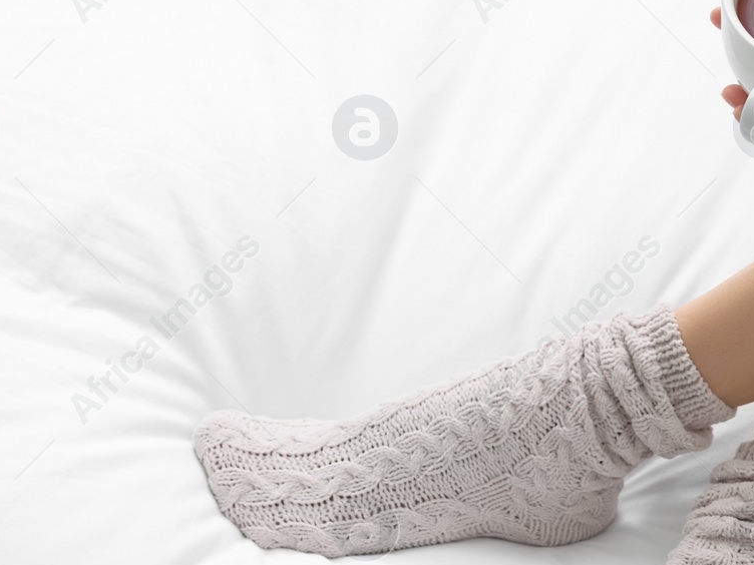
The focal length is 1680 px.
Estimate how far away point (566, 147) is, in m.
1.04
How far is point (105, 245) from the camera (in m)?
0.91
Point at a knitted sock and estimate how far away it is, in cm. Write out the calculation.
Position in the image: (472, 449)
Edge pixels: (222, 507), (713, 396)
Apparent span = sqrt((713 - 222)^2 + (507 - 396)^2) = 503 px
Real span ≈ 26.7 cm
Distance from the camera = focal length * real span / apparent span = 1680 * 26.7 / 503 = 89.2 cm
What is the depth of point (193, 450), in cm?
90.3
